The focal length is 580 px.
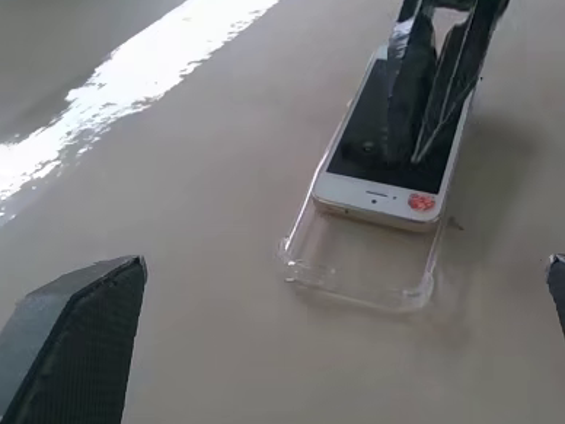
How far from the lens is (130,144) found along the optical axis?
0.26 meters

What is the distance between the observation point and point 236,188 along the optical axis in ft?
0.79

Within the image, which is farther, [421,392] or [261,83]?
[261,83]

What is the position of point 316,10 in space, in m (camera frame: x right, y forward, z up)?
(0.021, 0.355, 0.122)

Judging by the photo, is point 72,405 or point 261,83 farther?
point 261,83

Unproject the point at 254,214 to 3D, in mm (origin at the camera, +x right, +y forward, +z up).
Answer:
(-11, 232, -1)

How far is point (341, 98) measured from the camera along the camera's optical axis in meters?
0.29

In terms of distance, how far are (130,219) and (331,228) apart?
0.08 meters

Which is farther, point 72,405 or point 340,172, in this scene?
point 340,172

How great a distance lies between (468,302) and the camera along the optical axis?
0.658 feet

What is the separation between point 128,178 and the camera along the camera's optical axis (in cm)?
24.7

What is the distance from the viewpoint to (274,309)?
0.652ft

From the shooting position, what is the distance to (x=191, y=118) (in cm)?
27.6

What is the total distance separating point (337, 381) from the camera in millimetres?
178

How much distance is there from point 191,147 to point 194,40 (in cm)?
10.0

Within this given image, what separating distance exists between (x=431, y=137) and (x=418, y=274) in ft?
0.20

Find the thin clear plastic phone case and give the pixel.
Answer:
(356, 273)
